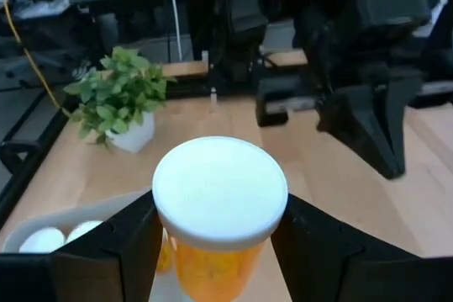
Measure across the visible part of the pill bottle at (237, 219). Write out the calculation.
Real span ~ 3.7 cm
Edges: (160, 219), (281, 219)
Span in pixels = 281 - 160 = 121 px
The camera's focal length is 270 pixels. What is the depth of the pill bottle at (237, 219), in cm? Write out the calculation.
Distance = focal length * real span / span in pixels = 270 * 3.7 / 121 = 8.3 cm
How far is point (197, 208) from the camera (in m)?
0.086
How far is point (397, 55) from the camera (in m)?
0.233
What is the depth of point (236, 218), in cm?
8.3
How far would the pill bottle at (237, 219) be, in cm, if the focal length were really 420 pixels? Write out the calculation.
Distance = focal length * real span / span in pixels = 420 * 3.7 / 121 = 12.8 cm
